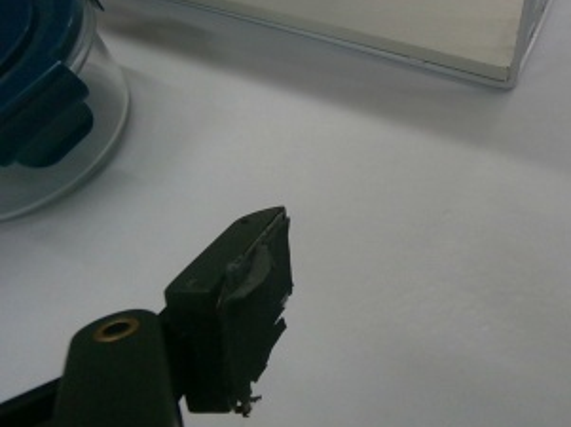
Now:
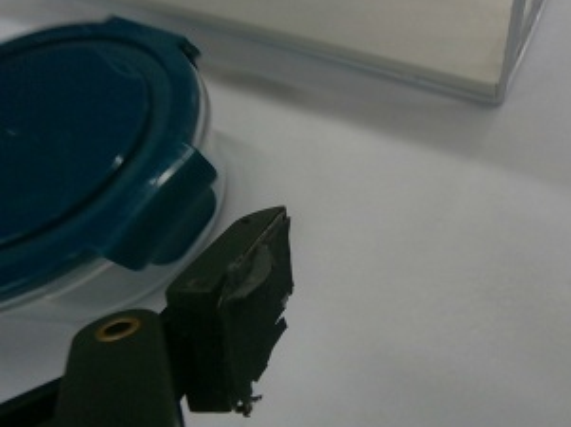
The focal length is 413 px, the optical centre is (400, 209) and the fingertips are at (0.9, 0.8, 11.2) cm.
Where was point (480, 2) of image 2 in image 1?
out of view
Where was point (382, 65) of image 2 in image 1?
[386, 48]
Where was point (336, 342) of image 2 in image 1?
[335, 338]
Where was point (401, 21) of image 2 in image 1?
[406, 2]
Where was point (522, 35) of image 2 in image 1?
[535, 16]
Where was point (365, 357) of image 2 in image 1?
[366, 354]
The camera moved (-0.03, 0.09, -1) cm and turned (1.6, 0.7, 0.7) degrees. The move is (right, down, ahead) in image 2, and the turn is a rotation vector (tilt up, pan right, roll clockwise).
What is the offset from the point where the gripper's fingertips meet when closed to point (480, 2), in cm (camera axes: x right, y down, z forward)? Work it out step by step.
In image 1: out of view, so can't triangulate
Depth ≈ 27.2 cm
Right of the camera = (x - centre x) · depth / focal length = (480 - 400) · 27.2 / 413 = 5.3 cm
Down from the camera = (y - centre y) · depth / focal length = (2 - 209) · 27.2 / 413 = -13.6 cm
From the fingertips = (right, down, depth) - fingertips = (5.3, -13.6, 27.2) - (0.9, 0.8, 11.2) = (4.4, -14.4, 16.0) cm
Would closing now pinch that exact spot? no
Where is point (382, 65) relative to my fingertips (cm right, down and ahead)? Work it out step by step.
In image 1: (386, 48)
Lens distortion: small
Corrected for the turn = (386, 48) rotated by (-1.6, -0.7, -0.7) degrees = (379, 61)
Disparity in y = 61 - 65 = -4 px, too small to triangulate
Depth ≈ 25.9 cm
Right of the camera = (x - centre x) · depth / focal length = (382 - 400) · 25.9 / 413 = -1.1 cm
Down from the camera = (y - centre y) · depth / focal length = (65 - 209) · 25.9 / 413 = -9.0 cm
From the fingertips = (right, down, depth) - fingertips = (-1.1, -9.0, 25.9) - (0.9, 0.8, 11.2) = (-2.0, -9.8, 14.7) cm
Would closing now pinch that exact spot? no
